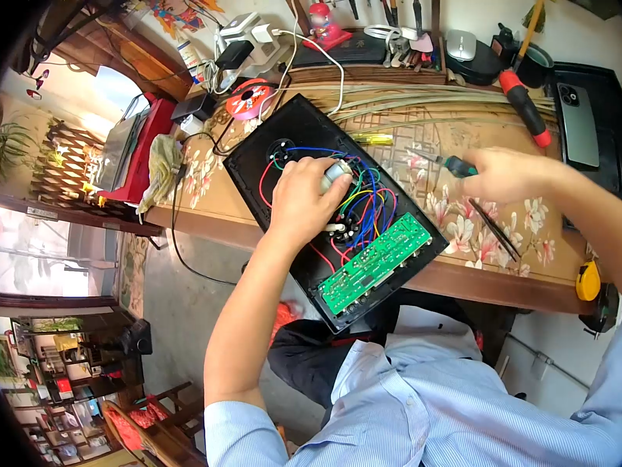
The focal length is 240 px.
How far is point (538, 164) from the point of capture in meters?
0.14

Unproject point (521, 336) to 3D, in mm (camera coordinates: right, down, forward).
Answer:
(771, 382, 563)

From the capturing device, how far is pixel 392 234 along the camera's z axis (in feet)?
0.94

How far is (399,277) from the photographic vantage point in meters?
0.30

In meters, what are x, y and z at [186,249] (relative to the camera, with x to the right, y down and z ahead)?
(-0.844, 0.101, 1.454)

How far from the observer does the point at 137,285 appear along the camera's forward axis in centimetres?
168.4

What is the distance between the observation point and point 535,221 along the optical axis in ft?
0.82

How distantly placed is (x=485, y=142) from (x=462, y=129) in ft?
0.15

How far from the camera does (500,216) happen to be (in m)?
0.28

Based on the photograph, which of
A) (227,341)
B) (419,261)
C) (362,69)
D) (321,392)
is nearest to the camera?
(227,341)

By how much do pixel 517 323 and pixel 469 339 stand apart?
551 millimetres

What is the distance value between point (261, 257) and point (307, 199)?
87mm

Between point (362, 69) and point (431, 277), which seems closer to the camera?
point (431, 277)

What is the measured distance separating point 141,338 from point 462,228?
223.5 centimetres

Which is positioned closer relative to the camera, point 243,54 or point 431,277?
point 431,277

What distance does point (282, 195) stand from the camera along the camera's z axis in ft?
0.96

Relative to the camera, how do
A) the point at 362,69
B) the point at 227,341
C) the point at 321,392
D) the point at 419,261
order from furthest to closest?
the point at 321,392, the point at 362,69, the point at 419,261, the point at 227,341

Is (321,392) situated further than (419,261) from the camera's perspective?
Yes

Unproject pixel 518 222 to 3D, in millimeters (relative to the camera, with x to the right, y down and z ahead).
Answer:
(315, -18, 263)

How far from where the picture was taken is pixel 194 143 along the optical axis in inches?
20.18

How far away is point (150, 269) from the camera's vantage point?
1620mm

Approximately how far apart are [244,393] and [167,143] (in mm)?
556

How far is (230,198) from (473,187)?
1.330 ft
